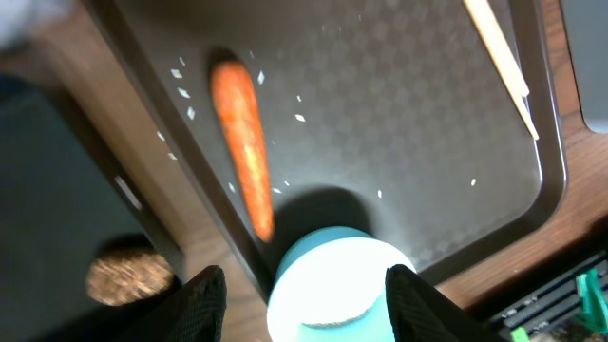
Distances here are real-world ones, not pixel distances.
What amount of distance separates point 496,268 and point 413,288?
0.308 m

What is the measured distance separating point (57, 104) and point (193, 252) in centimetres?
13.9

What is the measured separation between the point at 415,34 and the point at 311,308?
0.799 feet

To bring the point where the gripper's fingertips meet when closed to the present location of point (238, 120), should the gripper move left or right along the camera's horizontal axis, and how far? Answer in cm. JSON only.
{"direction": "left", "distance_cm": 4.4}

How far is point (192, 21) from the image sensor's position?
0.209 metres

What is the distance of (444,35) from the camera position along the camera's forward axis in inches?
9.64

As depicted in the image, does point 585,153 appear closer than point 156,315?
No

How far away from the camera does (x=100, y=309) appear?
0.246 metres

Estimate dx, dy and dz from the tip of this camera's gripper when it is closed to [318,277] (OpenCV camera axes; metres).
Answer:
(0.011, 0.053, 0.157)

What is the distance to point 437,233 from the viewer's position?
291mm

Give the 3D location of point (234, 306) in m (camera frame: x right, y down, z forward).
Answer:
(-0.064, 0.120, 0.272)

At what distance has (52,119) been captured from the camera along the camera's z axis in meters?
0.207

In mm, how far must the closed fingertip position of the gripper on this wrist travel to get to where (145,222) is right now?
159

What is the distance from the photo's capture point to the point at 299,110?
0.781 ft

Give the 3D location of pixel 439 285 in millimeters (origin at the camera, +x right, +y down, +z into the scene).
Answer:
(130, 112, 300)

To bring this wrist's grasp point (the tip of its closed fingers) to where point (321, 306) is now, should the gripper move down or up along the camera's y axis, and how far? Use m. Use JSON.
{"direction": "down", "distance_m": 0.086}

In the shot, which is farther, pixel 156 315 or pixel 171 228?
pixel 171 228

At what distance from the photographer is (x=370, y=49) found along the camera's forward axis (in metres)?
0.237

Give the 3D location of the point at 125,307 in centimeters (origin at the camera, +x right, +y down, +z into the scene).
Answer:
(-14.6, 11.0, 24.8)

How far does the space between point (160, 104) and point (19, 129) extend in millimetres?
92

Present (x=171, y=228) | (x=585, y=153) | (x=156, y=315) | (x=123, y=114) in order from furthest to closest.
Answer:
(x=585, y=153)
(x=171, y=228)
(x=123, y=114)
(x=156, y=315)

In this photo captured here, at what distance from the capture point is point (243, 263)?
25.3cm

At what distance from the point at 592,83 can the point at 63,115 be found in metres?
0.414

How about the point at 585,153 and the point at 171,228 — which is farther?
the point at 585,153

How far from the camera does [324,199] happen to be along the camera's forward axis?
26.0 centimetres

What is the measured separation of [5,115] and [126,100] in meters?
0.075

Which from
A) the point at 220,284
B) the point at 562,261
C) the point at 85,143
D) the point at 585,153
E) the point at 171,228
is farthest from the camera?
the point at 562,261
